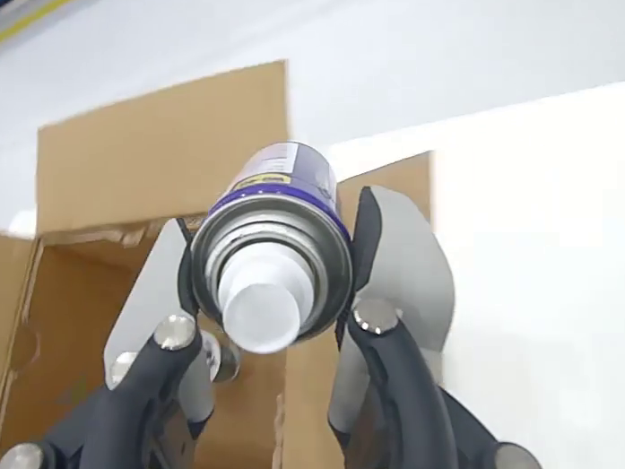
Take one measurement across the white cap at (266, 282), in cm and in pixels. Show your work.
Physical size ≈ 2.2 cm
Endpoints: (266, 242), (266, 353)
Size in the image = 353 - 242 = 111 px
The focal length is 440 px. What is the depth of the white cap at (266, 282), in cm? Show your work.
Distance = focal length * physical size / size in the image = 440 * 2.2 / 111 = 8.7 cm
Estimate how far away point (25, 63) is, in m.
2.139
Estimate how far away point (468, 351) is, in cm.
39.4
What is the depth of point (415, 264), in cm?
9.6
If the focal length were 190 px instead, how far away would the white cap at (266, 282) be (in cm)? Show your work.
Distance = focal length * physical size / size in the image = 190 * 2.2 / 111 = 3.8 cm
